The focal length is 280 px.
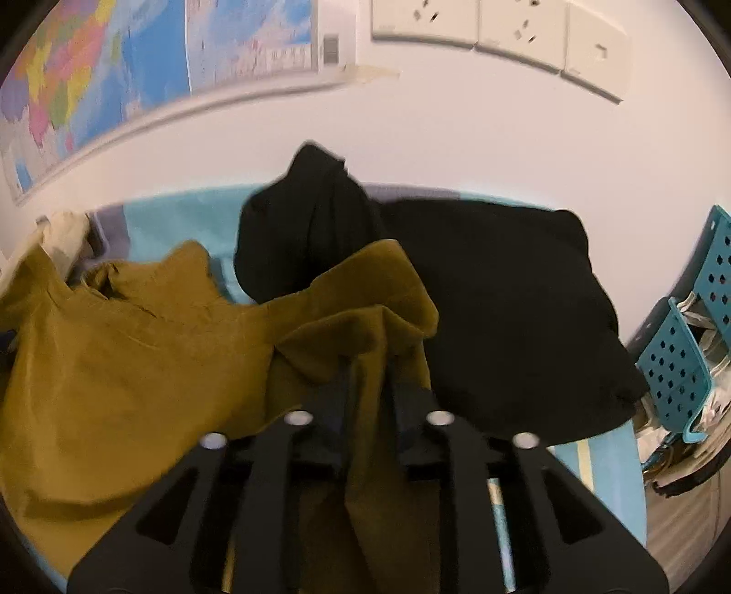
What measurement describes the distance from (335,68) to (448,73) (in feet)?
0.292

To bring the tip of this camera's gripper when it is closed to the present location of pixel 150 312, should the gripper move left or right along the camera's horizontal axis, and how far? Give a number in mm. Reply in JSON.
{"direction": "left", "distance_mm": 165}

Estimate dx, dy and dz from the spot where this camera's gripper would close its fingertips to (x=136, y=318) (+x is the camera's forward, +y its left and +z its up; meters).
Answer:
(0.031, 0.177, 0.018)

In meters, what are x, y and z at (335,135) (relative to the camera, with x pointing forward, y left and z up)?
(0.214, 0.028, 0.136)

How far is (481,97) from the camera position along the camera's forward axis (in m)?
0.175

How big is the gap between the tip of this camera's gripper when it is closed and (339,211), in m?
0.109

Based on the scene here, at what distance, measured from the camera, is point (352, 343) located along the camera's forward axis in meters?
0.117

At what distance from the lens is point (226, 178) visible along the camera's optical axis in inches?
9.67

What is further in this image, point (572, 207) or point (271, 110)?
point (572, 207)

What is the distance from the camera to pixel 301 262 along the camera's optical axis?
0.181m

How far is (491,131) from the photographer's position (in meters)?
0.196

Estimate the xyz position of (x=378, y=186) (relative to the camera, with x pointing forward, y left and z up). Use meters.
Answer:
(0.247, -0.009, 0.099)

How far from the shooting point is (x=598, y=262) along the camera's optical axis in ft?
0.900

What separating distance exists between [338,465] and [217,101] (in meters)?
0.283

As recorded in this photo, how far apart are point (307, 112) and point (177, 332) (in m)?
0.199

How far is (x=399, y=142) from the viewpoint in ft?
0.707

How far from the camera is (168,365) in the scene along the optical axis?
0.449 ft

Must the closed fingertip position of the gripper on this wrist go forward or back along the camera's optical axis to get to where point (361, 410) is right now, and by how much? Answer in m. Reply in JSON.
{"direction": "back", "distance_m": 0.037}

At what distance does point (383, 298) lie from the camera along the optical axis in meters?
0.124

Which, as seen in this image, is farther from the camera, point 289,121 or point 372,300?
point 289,121

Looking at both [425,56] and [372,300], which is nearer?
[372,300]

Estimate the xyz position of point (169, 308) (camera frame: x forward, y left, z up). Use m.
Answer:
(0.170, 0.146, -0.010)

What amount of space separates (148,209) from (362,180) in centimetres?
27.0

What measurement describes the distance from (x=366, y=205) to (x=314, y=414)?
5.76 inches

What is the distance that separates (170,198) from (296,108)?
0.187m

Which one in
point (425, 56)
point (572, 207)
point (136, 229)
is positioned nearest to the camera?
point (425, 56)

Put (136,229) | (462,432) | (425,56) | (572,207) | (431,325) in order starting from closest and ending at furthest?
(462,432) → (431,325) → (425,56) → (572,207) → (136,229)
